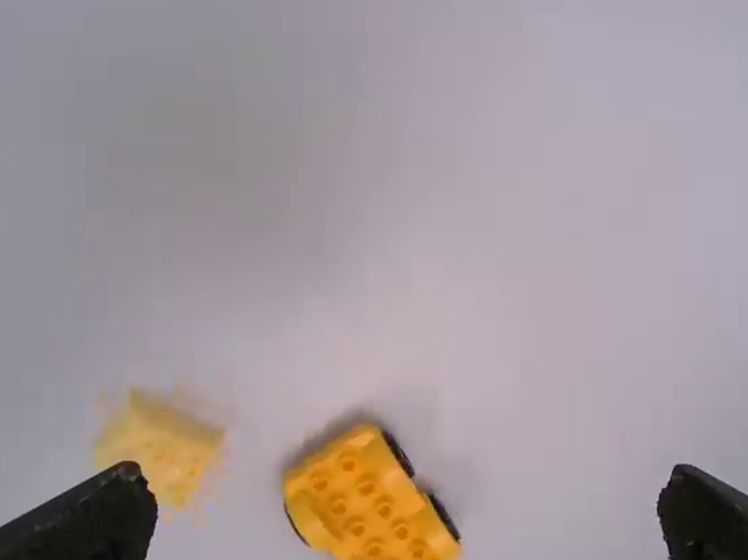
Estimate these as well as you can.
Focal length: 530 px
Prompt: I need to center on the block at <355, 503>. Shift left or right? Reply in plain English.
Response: Looks like left.

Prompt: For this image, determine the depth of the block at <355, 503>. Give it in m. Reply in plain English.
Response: I'd say 0.249 m.

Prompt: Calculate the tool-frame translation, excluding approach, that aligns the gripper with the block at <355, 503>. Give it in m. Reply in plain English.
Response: Go 0.022 m left and 0.123 m down.

